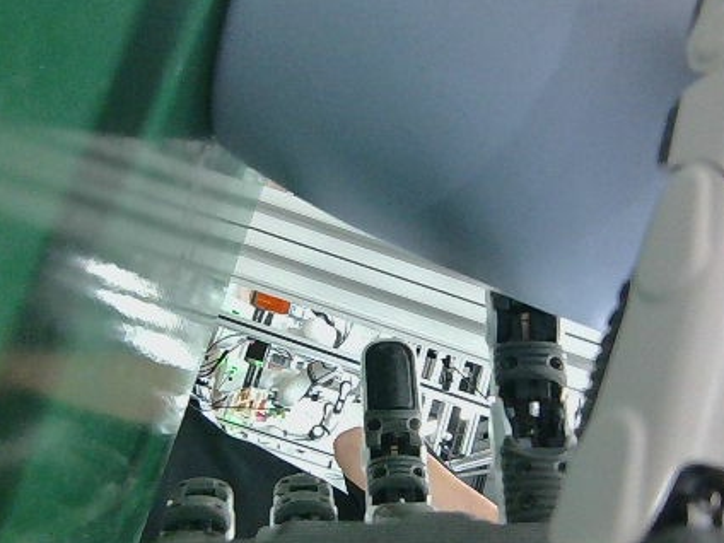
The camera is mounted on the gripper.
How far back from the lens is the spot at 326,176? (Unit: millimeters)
175
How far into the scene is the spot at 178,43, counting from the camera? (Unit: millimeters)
135
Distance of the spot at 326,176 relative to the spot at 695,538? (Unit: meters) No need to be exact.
0.12
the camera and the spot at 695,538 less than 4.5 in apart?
yes
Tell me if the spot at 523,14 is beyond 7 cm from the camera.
yes
